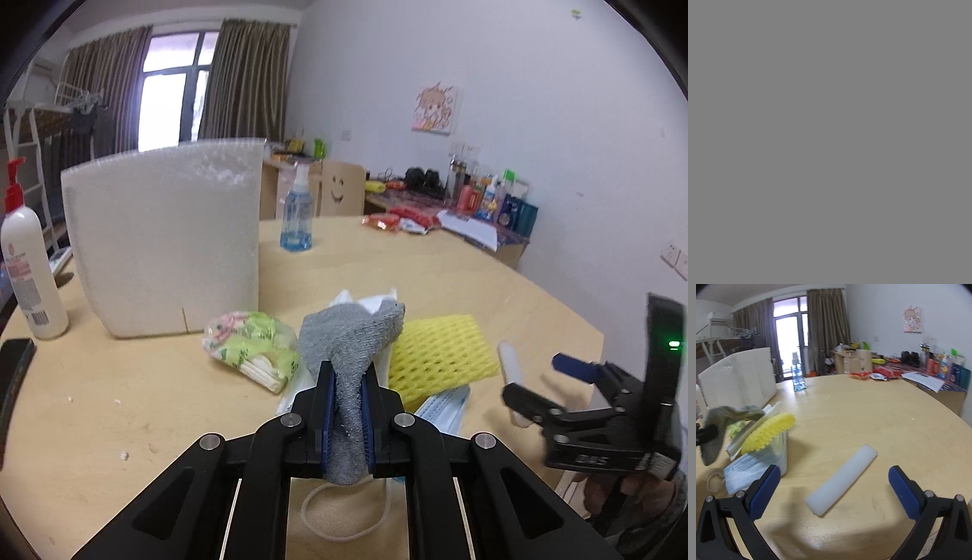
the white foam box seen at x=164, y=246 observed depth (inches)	6.5
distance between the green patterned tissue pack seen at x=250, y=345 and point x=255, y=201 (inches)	4.2
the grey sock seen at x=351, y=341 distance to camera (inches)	4.3
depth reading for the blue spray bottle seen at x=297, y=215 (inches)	14.6
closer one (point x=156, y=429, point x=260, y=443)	point x=260, y=443
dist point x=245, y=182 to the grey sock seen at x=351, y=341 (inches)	5.5
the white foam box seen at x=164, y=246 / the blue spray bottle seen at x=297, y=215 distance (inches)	9.1
